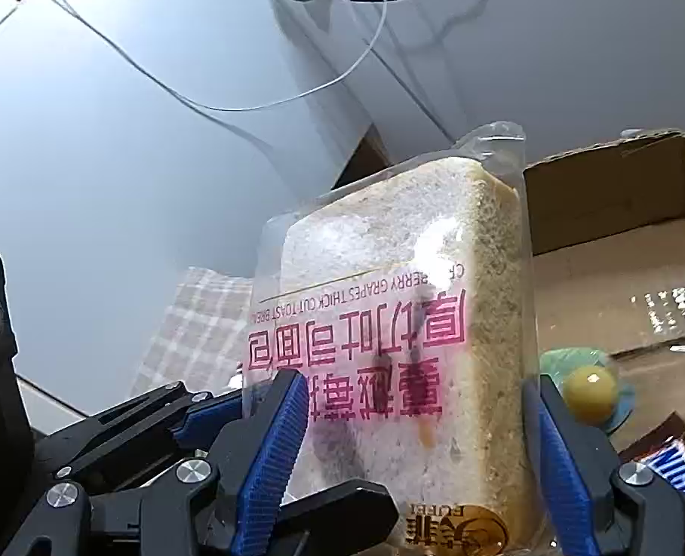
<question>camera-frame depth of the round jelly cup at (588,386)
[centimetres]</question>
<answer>17</answer>
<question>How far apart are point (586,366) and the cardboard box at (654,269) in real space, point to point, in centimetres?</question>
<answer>7</answer>
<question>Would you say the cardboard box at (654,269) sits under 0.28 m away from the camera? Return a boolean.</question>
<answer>true</answer>
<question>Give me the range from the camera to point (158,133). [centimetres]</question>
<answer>51</answer>
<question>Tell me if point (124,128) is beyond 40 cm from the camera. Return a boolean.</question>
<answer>true</answer>
